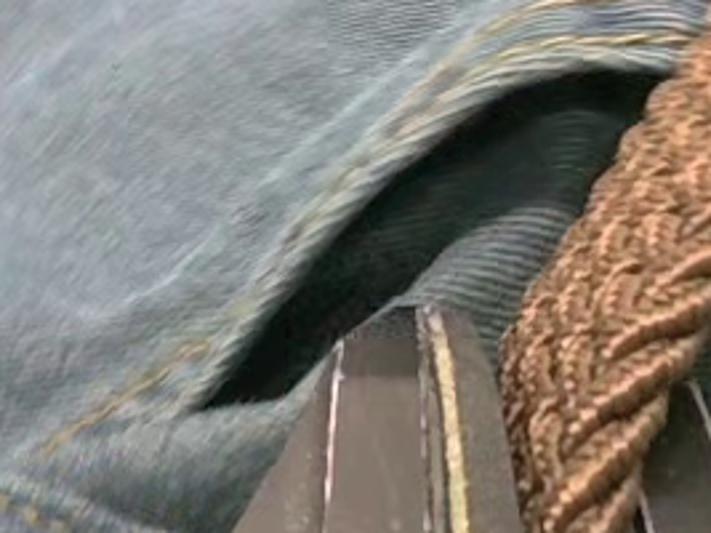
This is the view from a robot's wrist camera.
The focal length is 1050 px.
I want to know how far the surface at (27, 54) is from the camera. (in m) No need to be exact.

approx. 0.17 m

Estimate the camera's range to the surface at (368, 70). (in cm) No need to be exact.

approx. 13 cm

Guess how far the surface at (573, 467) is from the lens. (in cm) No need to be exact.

approx. 7 cm

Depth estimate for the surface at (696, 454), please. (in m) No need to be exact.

approx. 0.07 m

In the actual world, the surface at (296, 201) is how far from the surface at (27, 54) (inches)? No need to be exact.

approx. 3 in

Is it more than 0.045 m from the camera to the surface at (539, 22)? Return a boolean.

true

